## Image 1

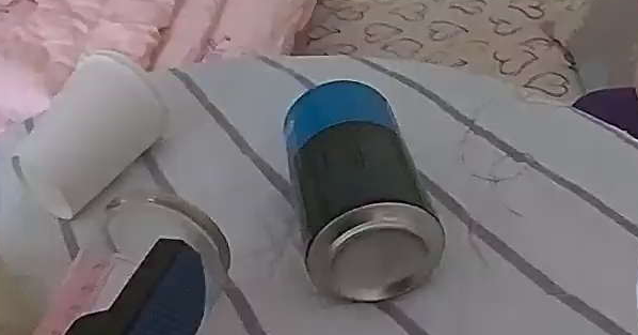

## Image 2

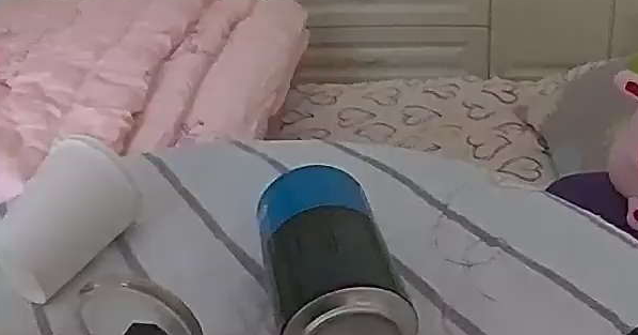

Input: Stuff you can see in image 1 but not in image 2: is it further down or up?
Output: down
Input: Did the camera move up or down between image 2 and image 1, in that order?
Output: down
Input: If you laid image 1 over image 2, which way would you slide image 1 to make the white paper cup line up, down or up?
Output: down
